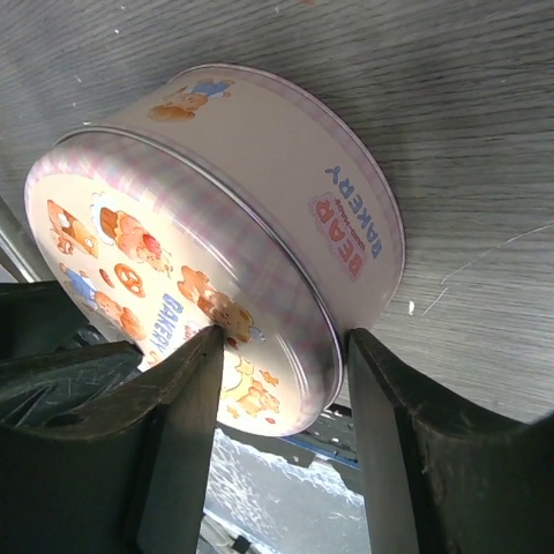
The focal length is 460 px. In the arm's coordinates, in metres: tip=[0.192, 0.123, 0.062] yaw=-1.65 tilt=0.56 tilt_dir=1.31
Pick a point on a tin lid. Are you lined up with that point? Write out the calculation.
Tin lid: pixel (150, 248)
Going straight down, the gripper lands at: (285, 336)
Error right in the image ≈ -0.038 m
Error up in the image ≈ 0.030 m
Image right, in the arm's axes = (cos(yaw), sin(yaw)) = (cos(-1.65), sin(-1.65)) = (-0.079, -0.997)
Image up, in the arm's axes = (-sin(yaw), cos(yaw)) = (0.997, -0.079)
Move = error right × image right + error up × image up = -0.038 × (-0.079, -0.997) + 0.030 × (0.997, -0.079) = (0.033, 0.036) m
Target = tip + move = (0.192, 0.123) + (0.033, 0.036) = (0.225, 0.159) m
Length of the move = √(0.033² + 0.036²) = 0.049 m
Lined up (within 0.02 m)? 0.049 ≥ 0.02, so no
